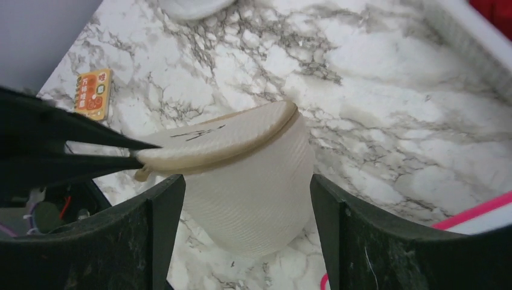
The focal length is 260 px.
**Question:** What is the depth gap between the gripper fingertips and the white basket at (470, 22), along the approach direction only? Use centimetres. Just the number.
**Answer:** 13.7

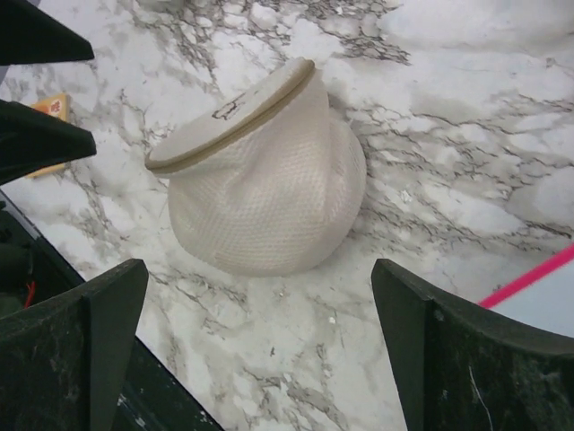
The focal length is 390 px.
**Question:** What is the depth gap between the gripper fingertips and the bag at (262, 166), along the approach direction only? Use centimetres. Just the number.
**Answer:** 12.0

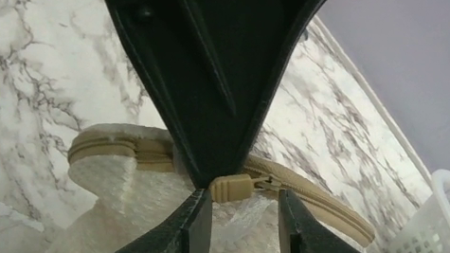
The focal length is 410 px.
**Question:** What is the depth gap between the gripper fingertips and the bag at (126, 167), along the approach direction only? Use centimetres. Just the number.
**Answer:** 1.8

